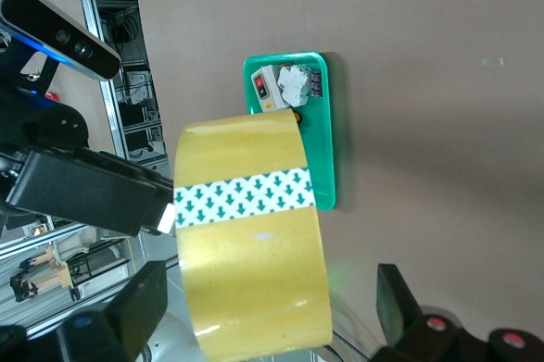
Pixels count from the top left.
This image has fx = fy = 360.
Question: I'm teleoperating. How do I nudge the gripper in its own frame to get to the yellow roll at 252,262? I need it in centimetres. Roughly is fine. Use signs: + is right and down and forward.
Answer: (-1, -2, -3)

